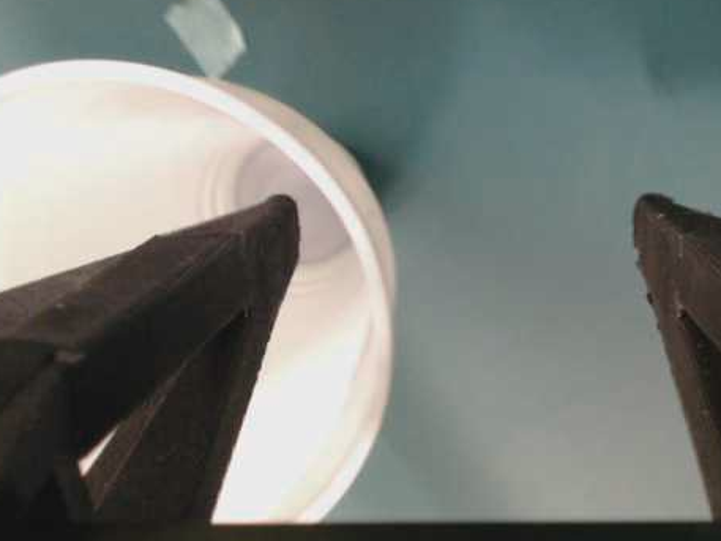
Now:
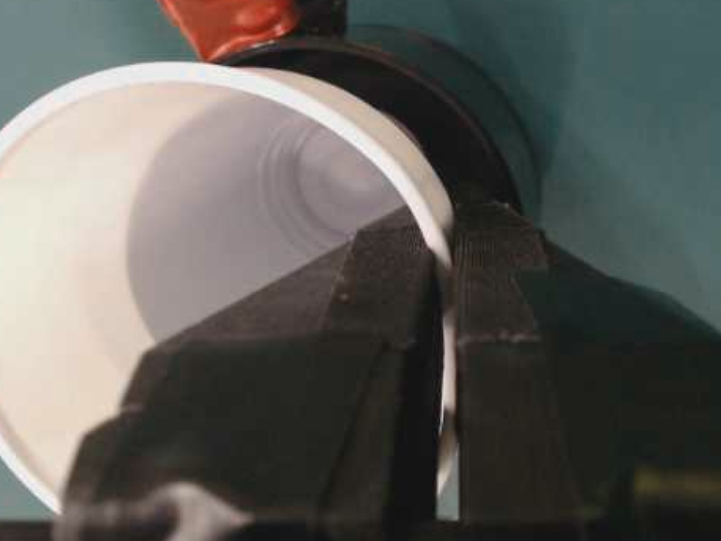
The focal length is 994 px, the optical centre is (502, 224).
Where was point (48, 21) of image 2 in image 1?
out of view
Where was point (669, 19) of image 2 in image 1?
out of view
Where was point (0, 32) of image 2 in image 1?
out of view
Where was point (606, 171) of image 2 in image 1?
out of view
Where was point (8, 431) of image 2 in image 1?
out of view
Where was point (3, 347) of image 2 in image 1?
out of view
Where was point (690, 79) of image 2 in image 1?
out of view
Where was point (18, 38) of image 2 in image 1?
out of view
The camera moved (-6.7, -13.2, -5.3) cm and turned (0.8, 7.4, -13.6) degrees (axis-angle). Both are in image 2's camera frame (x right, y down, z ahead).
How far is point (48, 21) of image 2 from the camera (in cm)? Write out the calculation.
Same point in image 1: out of view, so can't triangulate
Depth by eye ≈ 22.9 cm
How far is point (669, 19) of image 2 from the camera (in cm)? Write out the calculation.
Same point in image 1: out of view, so can't triangulate
Depth by eye ≈ 21.8 cm
